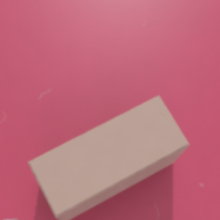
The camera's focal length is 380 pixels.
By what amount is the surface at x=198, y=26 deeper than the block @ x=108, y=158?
About 7.1 cm
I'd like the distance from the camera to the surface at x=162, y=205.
About 20.1 cm
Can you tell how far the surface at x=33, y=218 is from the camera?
About 19.7 cm
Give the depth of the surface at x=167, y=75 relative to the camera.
About 22.7 cm
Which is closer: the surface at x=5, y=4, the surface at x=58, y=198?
The surface at x=58, y=198
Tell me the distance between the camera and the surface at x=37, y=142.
About 21.1 cm
